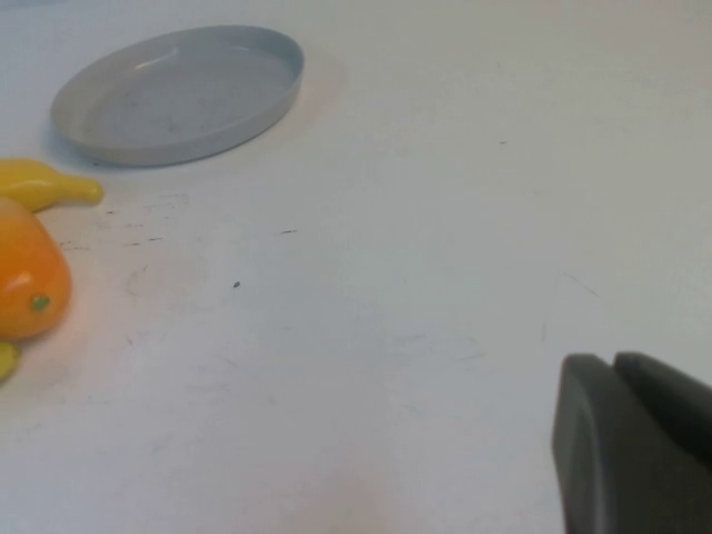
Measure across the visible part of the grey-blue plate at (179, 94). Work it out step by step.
Real size: about 17.6 cm
Edge pixels: (52, 124), (303, 70)
Apparent size = sqrt((303 - 52)^2 + (124 - 70)^2) = 257 px
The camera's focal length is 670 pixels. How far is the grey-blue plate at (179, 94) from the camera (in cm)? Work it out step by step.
Depth = focal length * real size / apparent size = 670 * 17.6 / 257 = 45.9 cm
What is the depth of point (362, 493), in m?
0.245
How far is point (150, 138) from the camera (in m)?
0.453
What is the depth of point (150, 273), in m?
0.351
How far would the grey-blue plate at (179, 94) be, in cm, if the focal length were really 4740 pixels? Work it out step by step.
Depth = focal length * real size / apparent size = 4740 * 17.6 / 257 = 324.6 cm
